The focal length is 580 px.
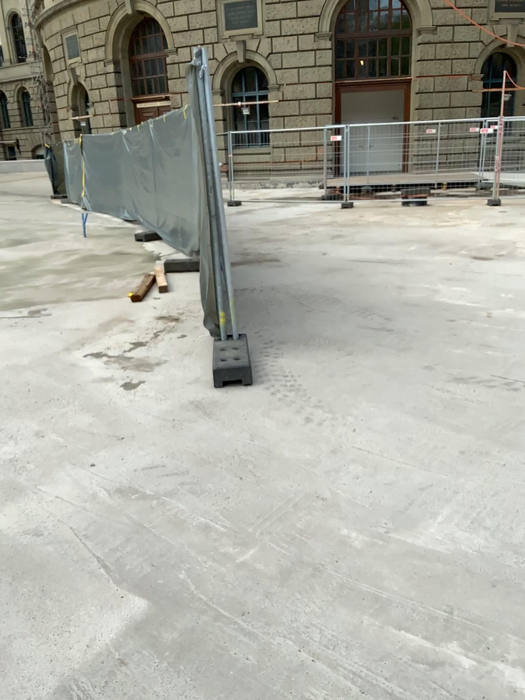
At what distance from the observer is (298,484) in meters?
2.63

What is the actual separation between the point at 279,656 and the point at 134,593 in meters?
0.57

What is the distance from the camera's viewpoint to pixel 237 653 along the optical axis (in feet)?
5.77

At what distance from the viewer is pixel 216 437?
3068 mm

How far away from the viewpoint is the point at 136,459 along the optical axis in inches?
113

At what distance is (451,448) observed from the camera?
288cm

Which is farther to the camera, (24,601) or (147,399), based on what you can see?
(147,399)

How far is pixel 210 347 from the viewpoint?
4113 millimetres

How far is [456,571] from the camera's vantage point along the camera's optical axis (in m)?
2.06

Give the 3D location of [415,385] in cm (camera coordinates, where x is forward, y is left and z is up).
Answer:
(362, -94, -23)

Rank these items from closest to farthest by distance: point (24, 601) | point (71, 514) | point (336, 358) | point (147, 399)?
point (24, 601) → point (71, 514) → point (147, 399) → point (336, 358)

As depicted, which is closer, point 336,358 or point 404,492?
point 404,492

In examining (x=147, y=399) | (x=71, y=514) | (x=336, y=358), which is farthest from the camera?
(x=336, y=358)

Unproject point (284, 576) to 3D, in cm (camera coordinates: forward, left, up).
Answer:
(206, -7, -81)

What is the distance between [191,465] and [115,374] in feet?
4.45

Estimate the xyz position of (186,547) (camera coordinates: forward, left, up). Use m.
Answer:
(2.24, 0.30, -0.76)

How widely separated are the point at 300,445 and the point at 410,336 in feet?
6.24

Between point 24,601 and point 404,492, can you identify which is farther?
point 404,492

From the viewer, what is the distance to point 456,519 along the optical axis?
2344 millimetres

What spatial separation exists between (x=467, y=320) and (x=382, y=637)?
3.51 metres

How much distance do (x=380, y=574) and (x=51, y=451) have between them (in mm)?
1760

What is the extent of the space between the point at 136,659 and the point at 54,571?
55 centimetres

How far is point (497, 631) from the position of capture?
1802 millimetres
